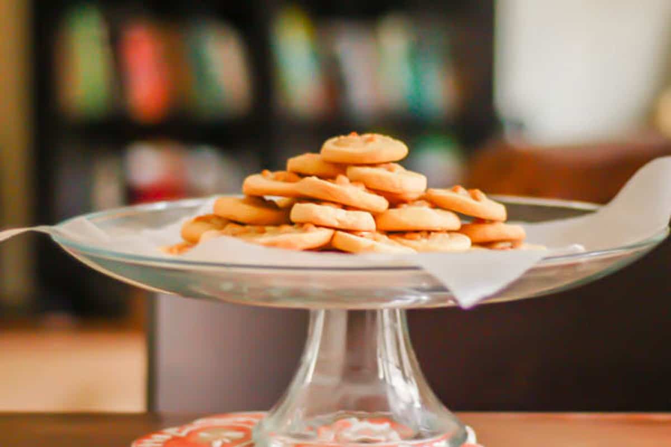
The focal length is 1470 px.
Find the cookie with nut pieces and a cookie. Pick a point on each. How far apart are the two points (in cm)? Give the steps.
Cookie with nut pieces: at (341, 193), depth: about 76.9 cm
Cookie: at (282, 235), depth: about 74.5 cm
Gap across the image: about 3.7 cm
Depth gap = 76.9 - 74.5 = 2.4 cm
Total distance = sqrt(gap across the image^2 + depth gap^2) = sqrt(3.7^2 + 2.4^2) = 4.4 cm
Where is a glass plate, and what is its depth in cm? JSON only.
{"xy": [335, 281], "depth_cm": 67.0}
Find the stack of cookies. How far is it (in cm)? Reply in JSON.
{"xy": [354, 205], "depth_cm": 77.1}
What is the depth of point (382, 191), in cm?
80.5
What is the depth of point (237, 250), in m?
0.723
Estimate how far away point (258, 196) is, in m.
0.825
